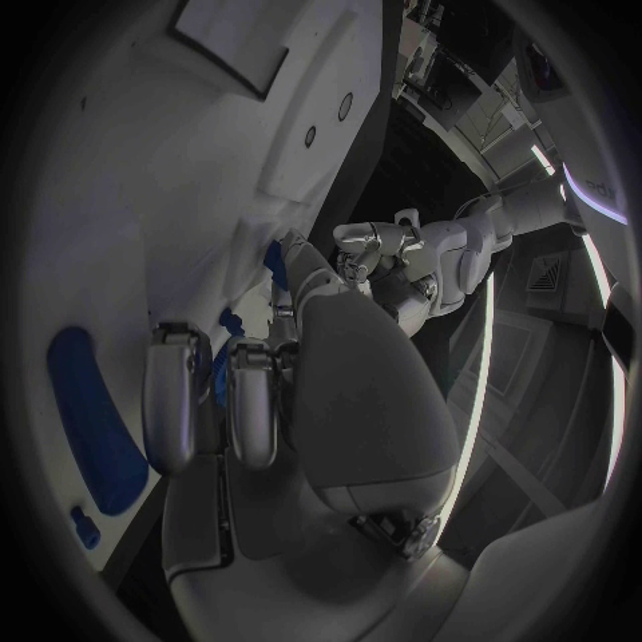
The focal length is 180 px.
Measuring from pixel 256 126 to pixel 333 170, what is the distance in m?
0.154

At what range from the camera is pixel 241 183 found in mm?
82

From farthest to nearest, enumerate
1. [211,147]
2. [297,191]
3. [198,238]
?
1. [297,191]
2. [198,238]
3. [211,147]

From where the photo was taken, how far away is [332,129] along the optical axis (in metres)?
0.119

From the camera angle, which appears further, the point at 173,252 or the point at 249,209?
the point at 249,209

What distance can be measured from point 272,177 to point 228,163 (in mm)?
36

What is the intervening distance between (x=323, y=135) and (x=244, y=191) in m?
0.080

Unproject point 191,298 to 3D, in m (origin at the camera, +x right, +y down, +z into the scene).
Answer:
(-0.073, -0.010, 0.092)

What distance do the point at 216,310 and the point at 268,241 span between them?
0.063 meters

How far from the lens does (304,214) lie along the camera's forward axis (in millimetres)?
187

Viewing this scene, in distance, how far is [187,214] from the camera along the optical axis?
6.1 cm

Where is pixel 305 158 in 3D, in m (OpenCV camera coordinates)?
(-0.007, -0.098, 0.115)

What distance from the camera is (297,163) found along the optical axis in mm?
111

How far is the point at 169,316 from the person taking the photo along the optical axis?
0.078 metres

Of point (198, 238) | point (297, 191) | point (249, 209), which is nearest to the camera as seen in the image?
point (198, 238)

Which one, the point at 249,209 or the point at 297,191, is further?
the point at 297,191

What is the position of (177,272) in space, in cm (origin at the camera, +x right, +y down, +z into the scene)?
(-6.7, -1.9, 7.1)

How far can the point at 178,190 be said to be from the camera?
0.050 m

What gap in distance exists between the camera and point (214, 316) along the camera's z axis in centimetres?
12.8

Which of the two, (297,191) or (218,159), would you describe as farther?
(297,191)

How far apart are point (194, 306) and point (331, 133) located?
0.501 feet

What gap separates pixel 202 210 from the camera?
6.8 cm
